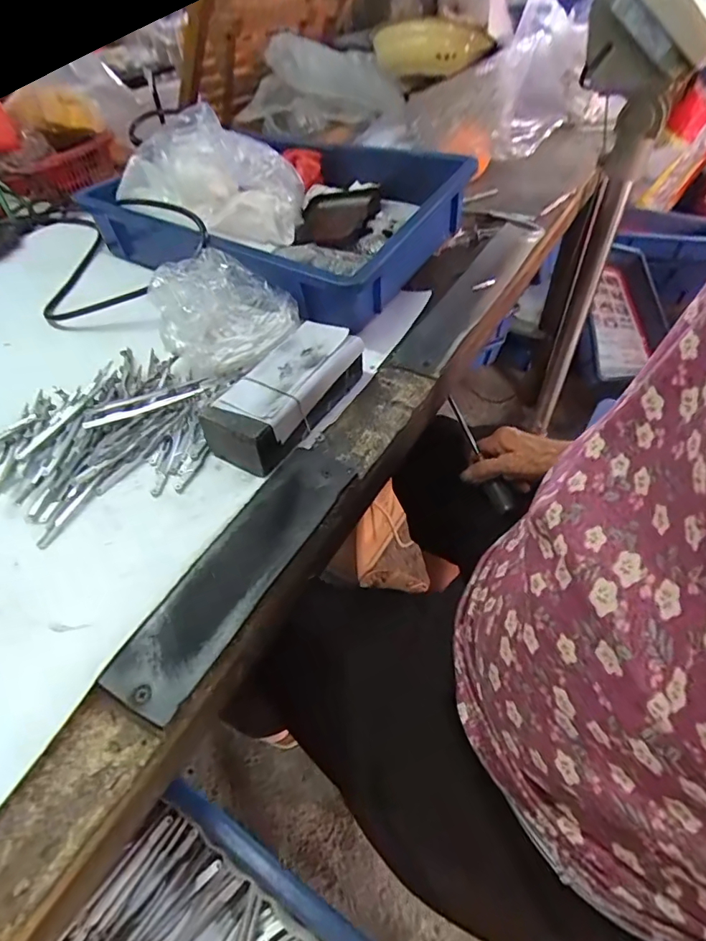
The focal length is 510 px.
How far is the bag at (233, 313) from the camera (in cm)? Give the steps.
Edge pixels: (160, 266), (250, 369)
Physical size ≈ 13.4 cm
Size in pixels = √((250 - 160)² + (369 - 266)²) = 137 px
Depth = focal length × physical size / size in pixels = 510 × 13.4 / 137 = 49.9 cm
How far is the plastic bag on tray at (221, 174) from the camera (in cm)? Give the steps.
Edge pixels: (128, 159), (300, 221)
Physical size ≈ 21.3 cm
Size in pixels = √((300 - 128)² + (221 - 159)²) = 183 px
Depth = focal length × physical size / size in pixels = 510 × 21.3 / 183 = 59.4 cm
